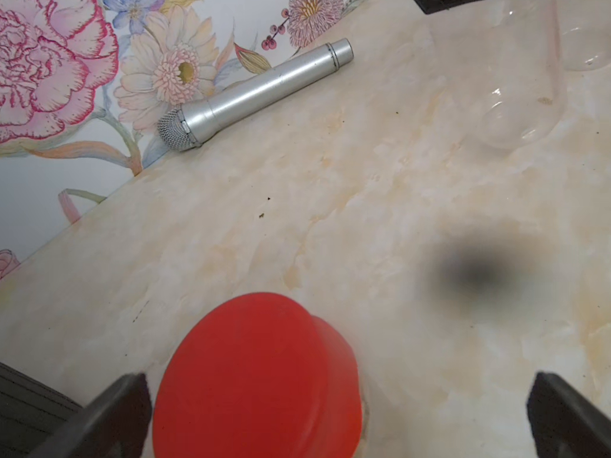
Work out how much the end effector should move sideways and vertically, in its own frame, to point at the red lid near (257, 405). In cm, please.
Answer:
left 2.7 centimetres, down 3.4 centimetres
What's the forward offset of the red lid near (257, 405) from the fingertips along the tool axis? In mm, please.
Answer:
21 millimetres
